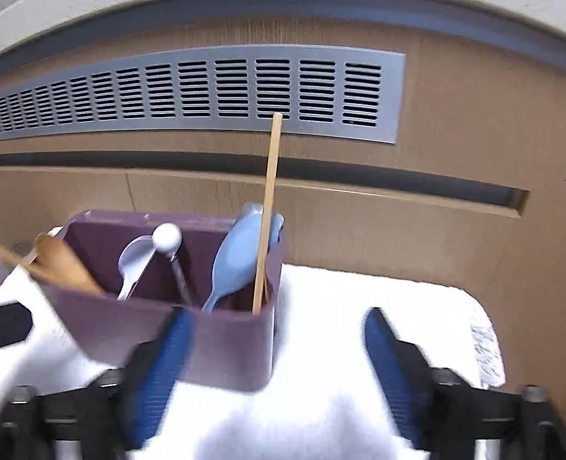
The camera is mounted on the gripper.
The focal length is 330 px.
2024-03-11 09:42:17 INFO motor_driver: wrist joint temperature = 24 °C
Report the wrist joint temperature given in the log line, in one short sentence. The wrist joint temperature is 24 °C.
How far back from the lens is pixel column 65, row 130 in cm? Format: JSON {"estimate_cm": 32.5}
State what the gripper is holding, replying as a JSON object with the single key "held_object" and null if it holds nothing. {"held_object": null}
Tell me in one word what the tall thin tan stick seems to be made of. Wood
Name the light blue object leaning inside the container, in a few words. a light blue spoon or ladle
